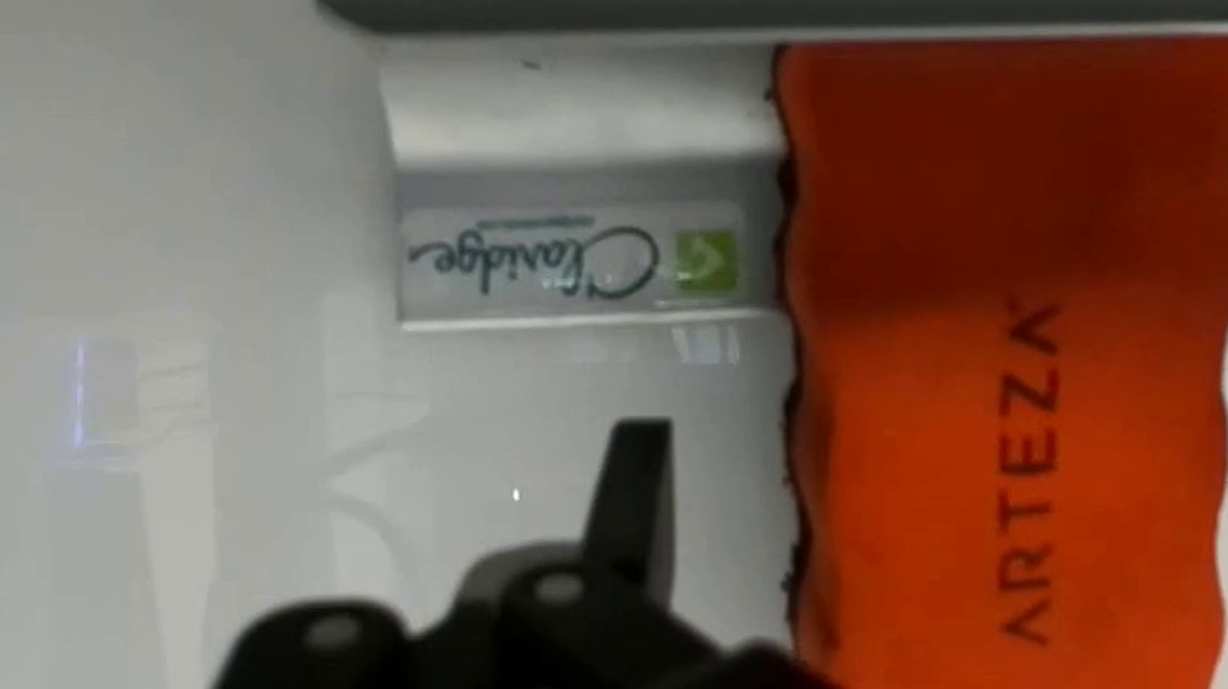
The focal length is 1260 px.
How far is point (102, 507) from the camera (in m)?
0.204
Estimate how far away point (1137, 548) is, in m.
0.160
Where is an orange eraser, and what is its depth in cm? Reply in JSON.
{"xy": [1019, 200], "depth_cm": 14.9}
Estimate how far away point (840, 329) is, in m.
0.150
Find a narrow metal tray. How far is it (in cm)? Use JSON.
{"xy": [571, 95], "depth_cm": 17.7}
